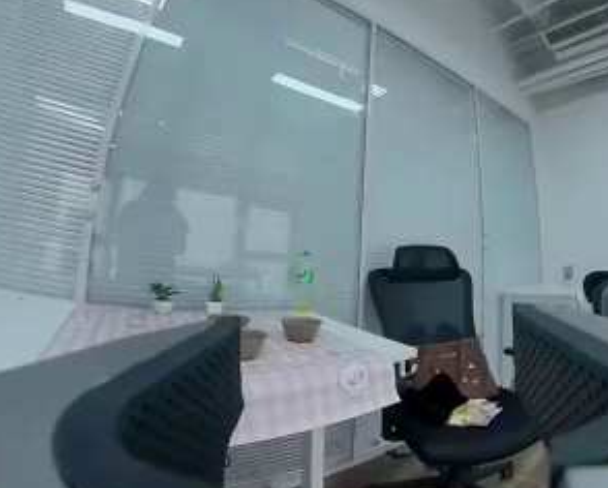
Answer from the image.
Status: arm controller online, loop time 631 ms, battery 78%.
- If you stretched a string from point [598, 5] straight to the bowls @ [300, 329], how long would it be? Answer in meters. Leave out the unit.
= 3.85
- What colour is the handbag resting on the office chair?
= The handbag is brown.
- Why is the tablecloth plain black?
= It isn't; it's pale pink and white checked.
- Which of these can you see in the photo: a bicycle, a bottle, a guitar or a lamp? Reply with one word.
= Bottle
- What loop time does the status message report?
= The reported loop time is 631 ms.
